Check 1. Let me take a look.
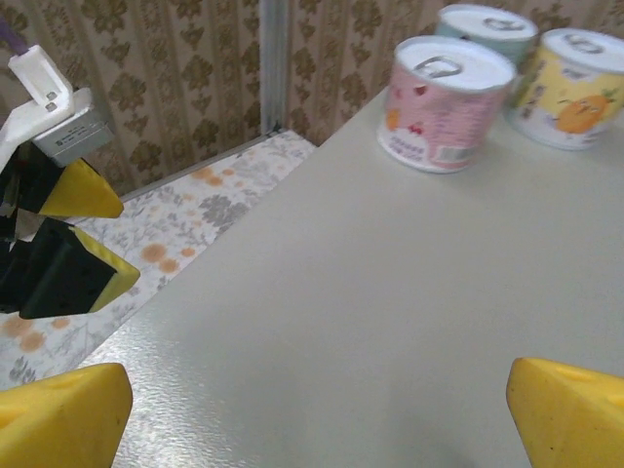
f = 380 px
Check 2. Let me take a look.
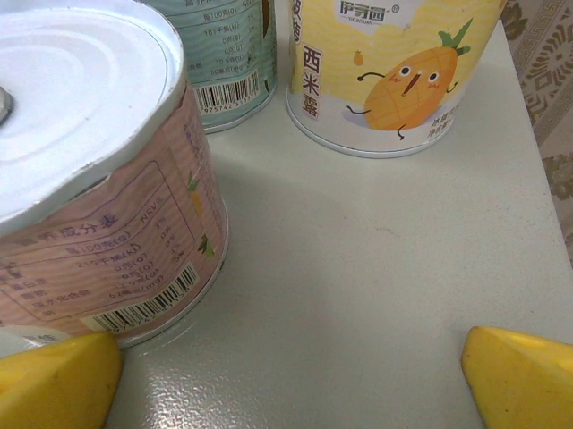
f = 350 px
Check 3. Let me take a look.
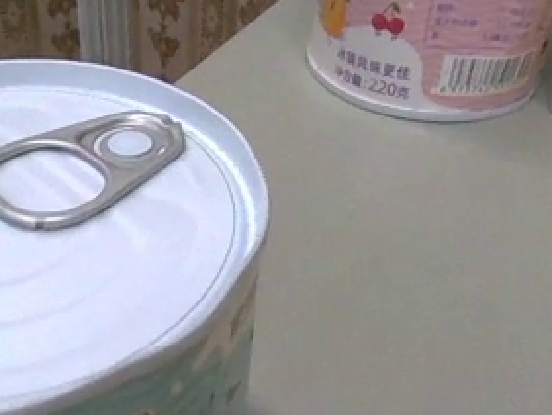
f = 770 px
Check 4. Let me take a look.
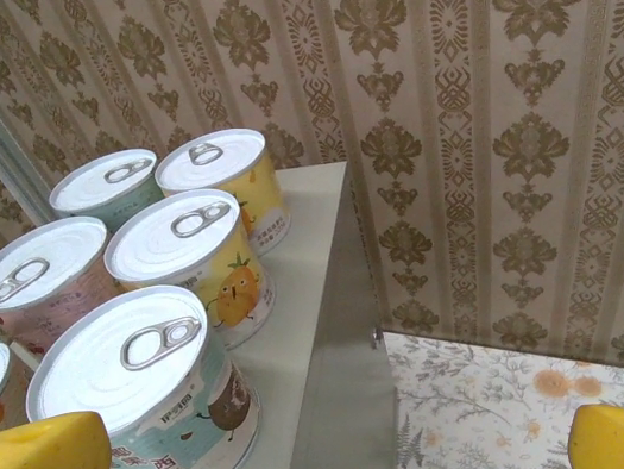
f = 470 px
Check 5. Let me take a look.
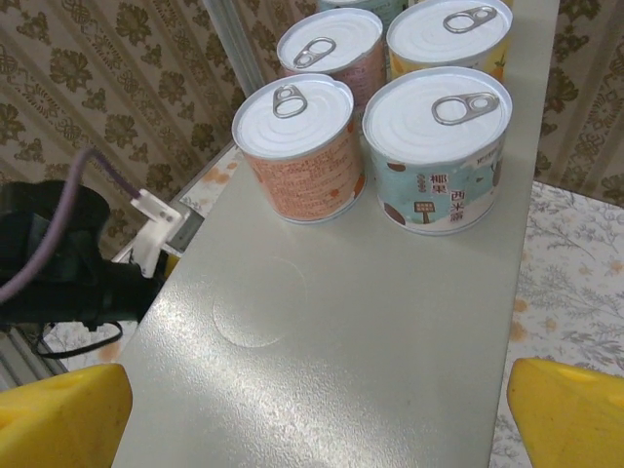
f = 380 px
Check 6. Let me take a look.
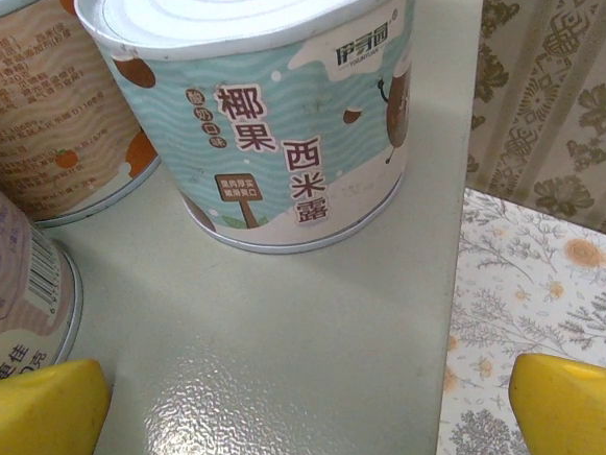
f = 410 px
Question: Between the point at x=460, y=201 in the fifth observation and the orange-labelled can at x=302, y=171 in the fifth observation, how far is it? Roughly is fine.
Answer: distance from the orange-labelled can at x=302, y=171 in the fifth observation to the point at x=460, y=201 in the fifth observation is roughly 9 cm

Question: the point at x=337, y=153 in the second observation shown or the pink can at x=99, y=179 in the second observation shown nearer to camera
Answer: Comparing the point at x=337, y=153 in the second observation shown with the pink can at x=99, y=179 in the second observation shown, the nearer to the camera is the pink can at x=99, y=179 in the second observation shown.

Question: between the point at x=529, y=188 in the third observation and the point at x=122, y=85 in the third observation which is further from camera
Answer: Of the point at x=529, y=188 in the third observation and the point at x=122, y=85 in the third observation, the more distant from the viewpoint is the point at x=529, y=188 in the third observation.

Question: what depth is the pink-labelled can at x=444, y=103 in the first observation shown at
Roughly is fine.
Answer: In camera coordinates, the pink-labelled can at x=444, y=103 in the first observation shown has a depth of 23 cm.

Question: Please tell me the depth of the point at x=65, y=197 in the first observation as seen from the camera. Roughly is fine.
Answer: Looking through the camera, the point at x=65, y=197 in the first observation is about 31 cm away.

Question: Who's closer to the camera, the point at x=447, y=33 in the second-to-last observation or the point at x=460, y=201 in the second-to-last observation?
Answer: The point at x=447, y=33 in the second-to-last observation and the point at x=460, y=201 in the second-to-last observation differ in depth, and the closer of them is the point at x=460, y=201 in the second-to-last observation.

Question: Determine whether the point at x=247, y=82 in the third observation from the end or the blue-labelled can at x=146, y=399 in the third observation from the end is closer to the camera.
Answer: Of the point at x=247, y=82 in the third observation from the end and the blue-labelled can at x=146, y=399 in the third observation from the end, the camera is closer to the blue-labelled can at x=146, y=399 in the third observation from the end.

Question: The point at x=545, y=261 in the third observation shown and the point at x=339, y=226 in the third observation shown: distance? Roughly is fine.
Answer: The distance separating the point at x=545, y=261 in the third observation shown and the point at x=339, y=226 in the third observation shown is roughly 5 cm.

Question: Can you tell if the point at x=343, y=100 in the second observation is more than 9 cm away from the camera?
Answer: Yes.

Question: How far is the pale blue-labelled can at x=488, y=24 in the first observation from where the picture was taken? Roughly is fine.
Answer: The pale blue-labelled can at x=488, y=24 in the first observation sits 30 cm from the camera.

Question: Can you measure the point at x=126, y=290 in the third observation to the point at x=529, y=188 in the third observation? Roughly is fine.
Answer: The distance separating the point at x=126, y=290 in the third observation and the point at x=529, y=188 in the third observation is roughly 16 cm.

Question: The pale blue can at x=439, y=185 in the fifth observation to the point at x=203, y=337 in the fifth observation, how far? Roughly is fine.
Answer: From the pale blue can at x=439, y=185 in the fifth observation to the point at x=203, y=337 in the fifth observation it is 16 cm.

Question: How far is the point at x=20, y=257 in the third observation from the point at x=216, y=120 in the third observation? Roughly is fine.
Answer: Measured point to point, the point at x=20, y=257 in the third observation and the point at x=216, y=120 in the third observation are 4 cm apart.

